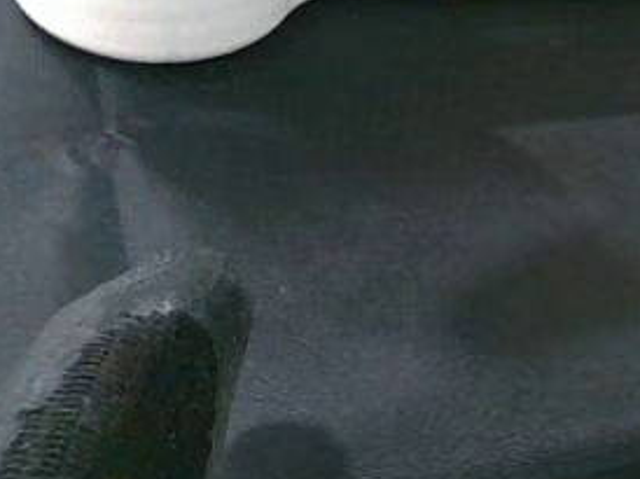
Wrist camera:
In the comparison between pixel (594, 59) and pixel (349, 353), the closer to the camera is pixel (349, 353).
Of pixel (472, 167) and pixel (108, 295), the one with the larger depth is pixel (472, 167).
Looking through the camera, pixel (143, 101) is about 0.17 m away.
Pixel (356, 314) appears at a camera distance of 0.15 m.
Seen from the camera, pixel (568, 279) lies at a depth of 0.16 m.
